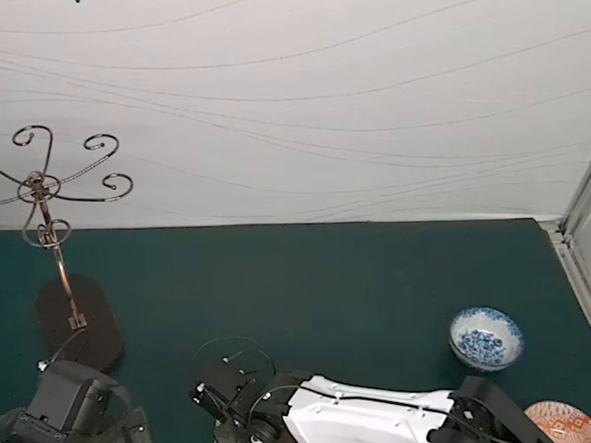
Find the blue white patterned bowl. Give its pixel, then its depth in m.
(487, 339), 1.058 m
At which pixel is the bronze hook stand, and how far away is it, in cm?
(80, 324), 107.2 cm
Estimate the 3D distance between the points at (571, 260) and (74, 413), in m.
1.046
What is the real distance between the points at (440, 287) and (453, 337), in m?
0.159
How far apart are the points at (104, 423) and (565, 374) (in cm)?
76.1
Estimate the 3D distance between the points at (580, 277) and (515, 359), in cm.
34.8
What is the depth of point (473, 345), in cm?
105.9
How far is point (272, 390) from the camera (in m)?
0.703
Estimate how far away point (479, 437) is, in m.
0.586
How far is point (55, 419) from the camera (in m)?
0.547
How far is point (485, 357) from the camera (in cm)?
104.2
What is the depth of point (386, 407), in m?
0.594
